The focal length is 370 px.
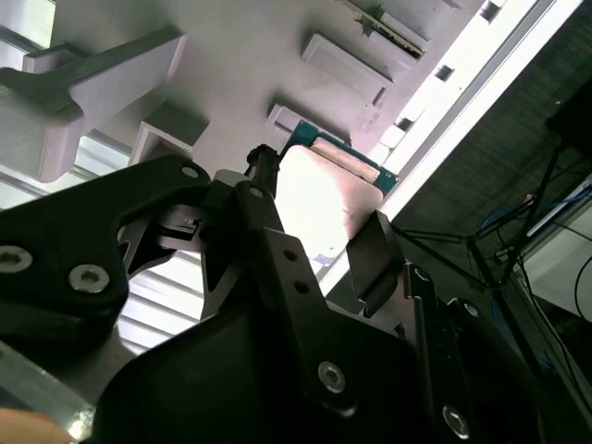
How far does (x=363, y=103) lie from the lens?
23.4cm

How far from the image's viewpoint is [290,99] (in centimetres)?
24.3

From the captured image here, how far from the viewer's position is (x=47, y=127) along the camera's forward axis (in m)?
0.114

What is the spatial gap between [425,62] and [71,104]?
0.194m

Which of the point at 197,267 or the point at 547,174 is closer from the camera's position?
the point at 197,267

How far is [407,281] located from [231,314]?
59mm

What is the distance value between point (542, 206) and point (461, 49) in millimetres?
1167

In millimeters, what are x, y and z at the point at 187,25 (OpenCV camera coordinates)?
(-65, -118, 221)

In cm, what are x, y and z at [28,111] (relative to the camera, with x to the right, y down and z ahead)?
(-8.2, -3.3, 11.2)

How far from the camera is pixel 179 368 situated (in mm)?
62

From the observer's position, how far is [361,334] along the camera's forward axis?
3.35 inches

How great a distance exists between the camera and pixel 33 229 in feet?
0.225

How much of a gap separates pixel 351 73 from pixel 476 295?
1495mm

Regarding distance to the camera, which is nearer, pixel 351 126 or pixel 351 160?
pixel 351 160

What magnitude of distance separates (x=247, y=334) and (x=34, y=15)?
26.7 centimetres

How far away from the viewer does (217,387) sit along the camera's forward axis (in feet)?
0.204

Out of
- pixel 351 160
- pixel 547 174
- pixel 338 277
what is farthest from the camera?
pixel 547 174

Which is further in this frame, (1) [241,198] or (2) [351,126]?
(2) [351,126]

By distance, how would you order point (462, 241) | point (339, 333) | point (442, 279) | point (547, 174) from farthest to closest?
point (442, 279)
point (462, 241)
point (547, 174)
point (339, 333)

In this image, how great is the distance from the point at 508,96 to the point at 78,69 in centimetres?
116.0

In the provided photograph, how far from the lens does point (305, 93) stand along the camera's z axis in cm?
24.0

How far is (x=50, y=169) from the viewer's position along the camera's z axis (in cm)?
12.4

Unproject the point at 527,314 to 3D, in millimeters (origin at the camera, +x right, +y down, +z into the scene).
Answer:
(698, 288, 1088)
